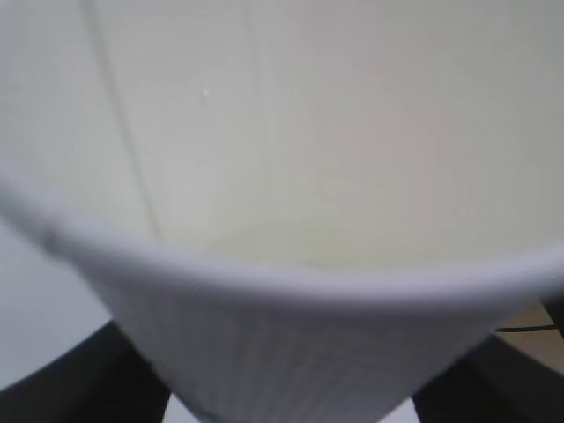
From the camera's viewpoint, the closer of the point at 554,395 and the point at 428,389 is the point at 554,395.
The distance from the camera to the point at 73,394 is 7 cm.
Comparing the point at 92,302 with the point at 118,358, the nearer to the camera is the point at 118,358.
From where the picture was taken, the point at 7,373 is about 30 cm away.
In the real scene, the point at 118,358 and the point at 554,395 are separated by 7 cm, point to point.
